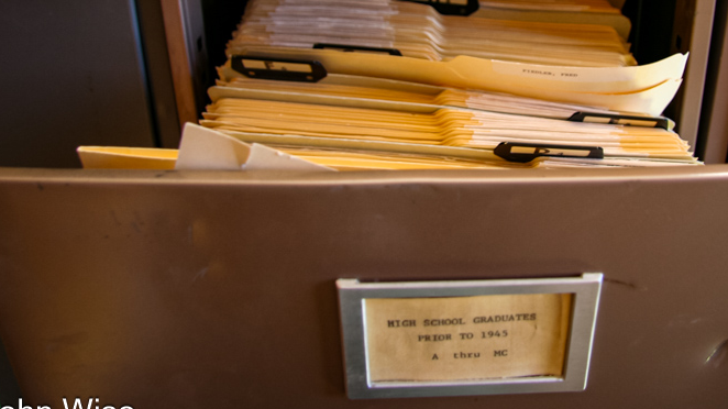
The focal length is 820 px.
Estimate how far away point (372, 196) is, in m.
0.289
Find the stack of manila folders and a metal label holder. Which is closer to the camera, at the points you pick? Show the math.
Stack of manila folders: pixel (423, 80), depth ≈ 43.2 cm
Metal label holder: pixel (469, 288), depth ≈ 30.6 cm
Comparison: 30.6 < 43.2
Answer: metal label holder
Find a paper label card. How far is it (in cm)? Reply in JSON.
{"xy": [467, 338], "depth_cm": 31.9}
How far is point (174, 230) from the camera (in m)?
0.294
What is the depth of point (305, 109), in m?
0.401
